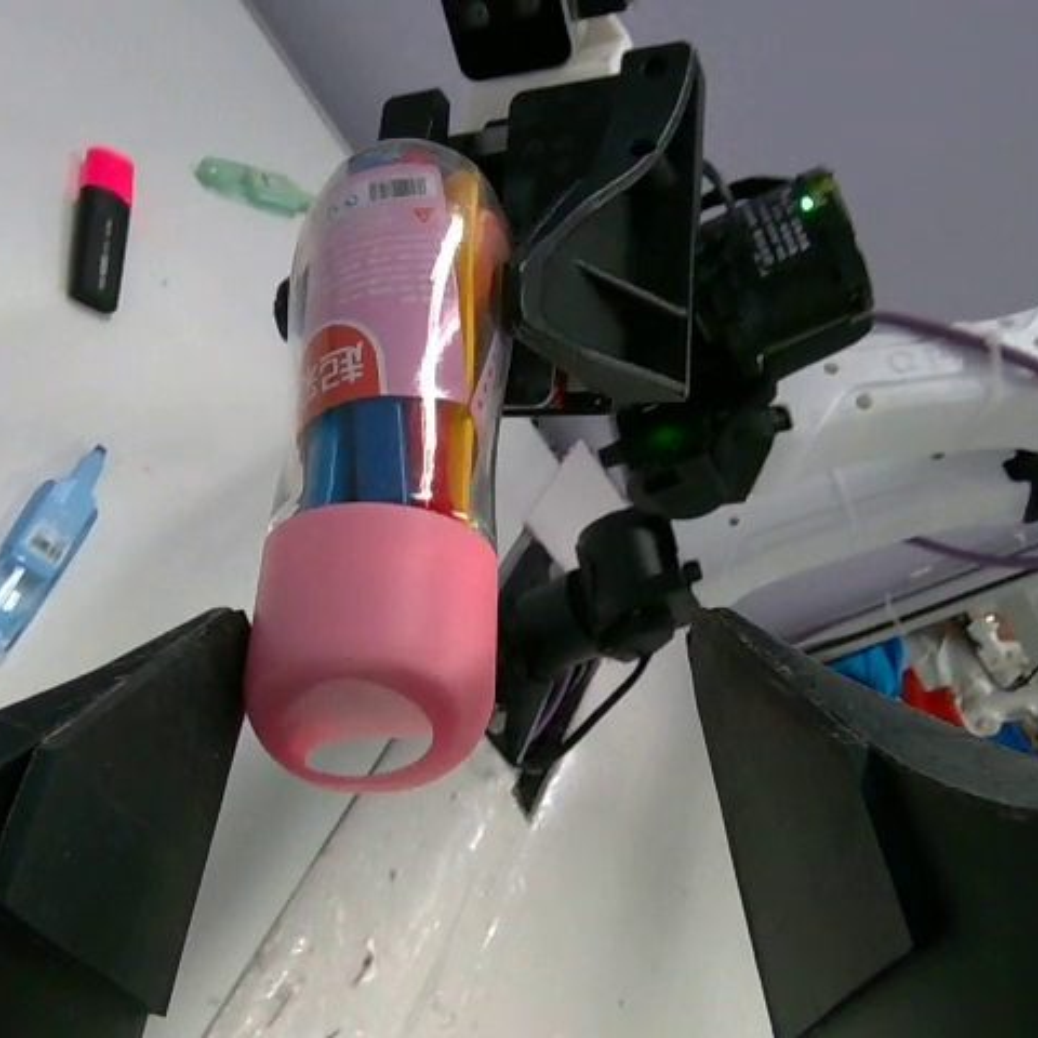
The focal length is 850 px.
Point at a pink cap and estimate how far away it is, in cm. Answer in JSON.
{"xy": [373, 639], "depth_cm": 12.6}
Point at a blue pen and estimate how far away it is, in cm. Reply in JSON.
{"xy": [42, 546], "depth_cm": 34.8}
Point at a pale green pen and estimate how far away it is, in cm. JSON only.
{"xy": [262, 189], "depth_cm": 59.3}
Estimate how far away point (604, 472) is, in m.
0.873
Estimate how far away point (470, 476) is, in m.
0.150
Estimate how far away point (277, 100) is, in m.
0.679
